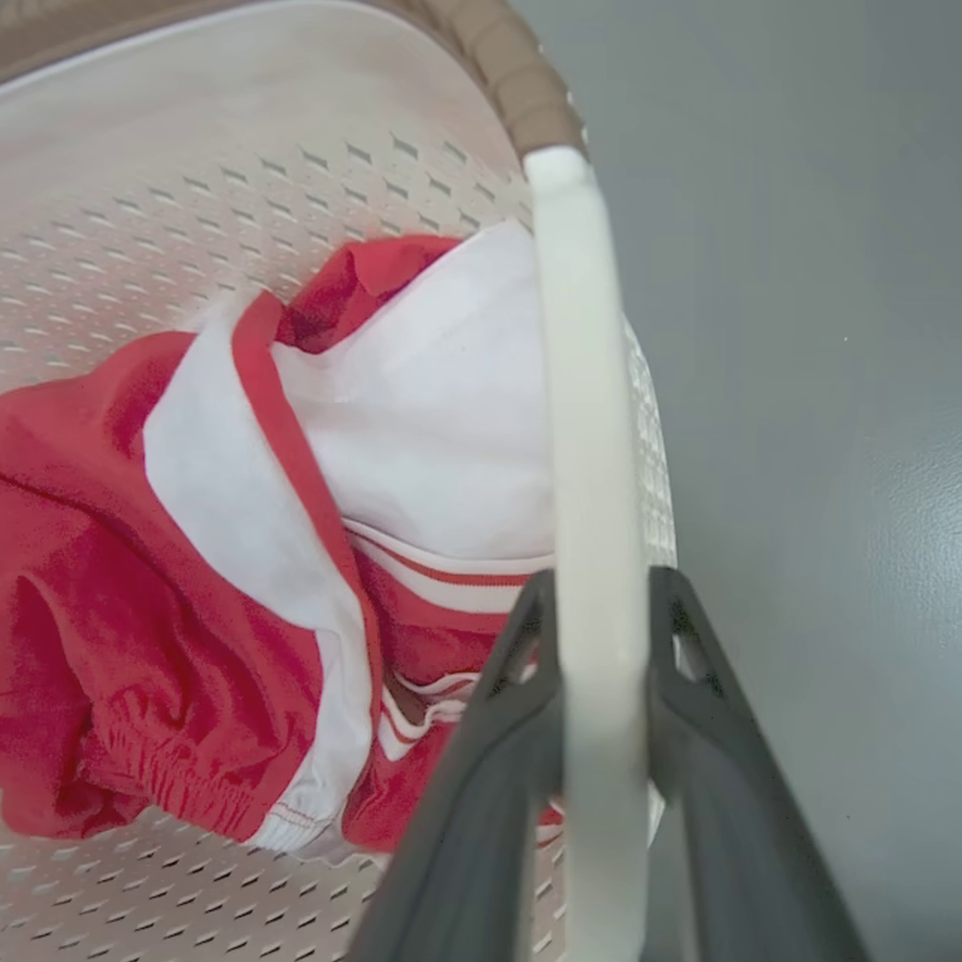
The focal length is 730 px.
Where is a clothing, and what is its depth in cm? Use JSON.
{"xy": [230, 543], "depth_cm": 19.6}
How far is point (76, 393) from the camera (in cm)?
21.9
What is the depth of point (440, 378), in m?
0.20
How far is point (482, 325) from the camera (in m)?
0.20
